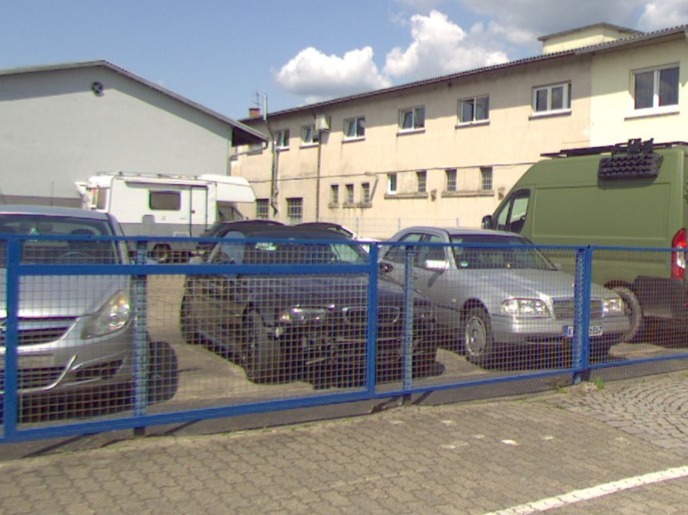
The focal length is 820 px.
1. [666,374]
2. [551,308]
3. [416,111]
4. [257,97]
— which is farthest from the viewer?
[257,97]

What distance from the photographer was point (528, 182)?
476 inches

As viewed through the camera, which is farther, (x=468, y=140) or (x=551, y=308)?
(x=468, y=140)

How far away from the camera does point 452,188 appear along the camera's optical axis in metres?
32.1

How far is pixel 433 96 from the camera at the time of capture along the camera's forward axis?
33147mm

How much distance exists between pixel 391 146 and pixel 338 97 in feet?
14.0

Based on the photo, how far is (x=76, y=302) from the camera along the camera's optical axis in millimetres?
6131

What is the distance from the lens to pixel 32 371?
592 cm

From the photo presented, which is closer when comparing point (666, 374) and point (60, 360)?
point (60, 360)

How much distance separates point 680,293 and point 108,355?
17.9ft

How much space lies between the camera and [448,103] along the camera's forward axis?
1270 inches

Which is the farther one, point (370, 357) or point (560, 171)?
point (560, 171)

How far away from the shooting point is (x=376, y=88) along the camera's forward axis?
117 ft

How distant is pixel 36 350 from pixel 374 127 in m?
32.2

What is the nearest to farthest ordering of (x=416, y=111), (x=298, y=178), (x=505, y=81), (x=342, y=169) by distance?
(x=505, y=81)
(x=416, y=111)
(x=342, y=169)
(x=298, y=178)

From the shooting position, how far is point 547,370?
8.03 meters

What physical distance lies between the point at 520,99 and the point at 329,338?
76.1ft

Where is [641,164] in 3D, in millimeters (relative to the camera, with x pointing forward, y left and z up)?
(9978, -3765, 1133)

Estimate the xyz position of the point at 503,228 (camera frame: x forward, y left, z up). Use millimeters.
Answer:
(10305, -2036, 355)

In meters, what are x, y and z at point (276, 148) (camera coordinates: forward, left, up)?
(45.27, 3.39, 5.61)

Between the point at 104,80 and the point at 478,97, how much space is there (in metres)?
14.6

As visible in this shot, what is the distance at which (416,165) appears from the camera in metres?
34.1

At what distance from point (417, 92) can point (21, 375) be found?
3023 centimetres
